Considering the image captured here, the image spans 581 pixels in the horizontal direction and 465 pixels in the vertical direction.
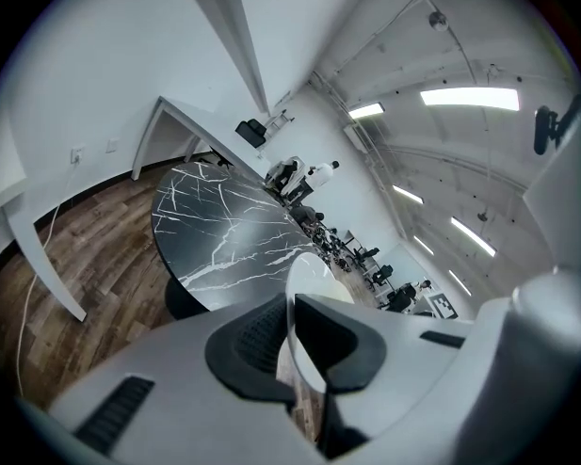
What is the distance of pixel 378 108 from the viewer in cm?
177.1

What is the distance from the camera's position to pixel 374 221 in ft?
17.618

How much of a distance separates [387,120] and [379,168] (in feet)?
5.880

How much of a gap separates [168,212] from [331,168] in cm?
357.9

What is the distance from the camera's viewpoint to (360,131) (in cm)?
326.7

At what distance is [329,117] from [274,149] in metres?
1.974

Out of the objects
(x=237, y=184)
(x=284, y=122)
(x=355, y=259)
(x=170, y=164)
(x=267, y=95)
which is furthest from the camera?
(x=355, y=259)

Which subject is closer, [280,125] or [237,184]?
[237,184]

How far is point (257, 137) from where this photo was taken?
195.1cm

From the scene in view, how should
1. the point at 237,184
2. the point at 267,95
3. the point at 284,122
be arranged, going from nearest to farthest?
the point at 237,184
the point at 267,95
the point at 284,122

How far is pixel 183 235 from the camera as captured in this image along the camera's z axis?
0.263 m

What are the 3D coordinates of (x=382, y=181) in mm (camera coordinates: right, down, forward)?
(3190, -1745, 4218)

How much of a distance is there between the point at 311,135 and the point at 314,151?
1.667 ft

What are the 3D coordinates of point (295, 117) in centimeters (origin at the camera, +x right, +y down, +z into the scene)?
(14.5, -339.4, 344.9)

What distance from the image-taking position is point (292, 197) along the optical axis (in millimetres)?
3745

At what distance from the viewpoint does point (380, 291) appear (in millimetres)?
4670

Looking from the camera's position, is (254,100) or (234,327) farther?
(254,100)

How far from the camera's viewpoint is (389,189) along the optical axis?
14.339 feet

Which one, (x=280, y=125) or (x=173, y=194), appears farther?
(x=280, y=125)

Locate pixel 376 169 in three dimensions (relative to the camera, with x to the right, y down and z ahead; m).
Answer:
(2.827, -2.038, 4.009)

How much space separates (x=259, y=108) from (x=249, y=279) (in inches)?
138.33

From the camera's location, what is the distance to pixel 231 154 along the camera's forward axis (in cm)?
82.8

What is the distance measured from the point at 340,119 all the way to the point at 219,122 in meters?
4.044
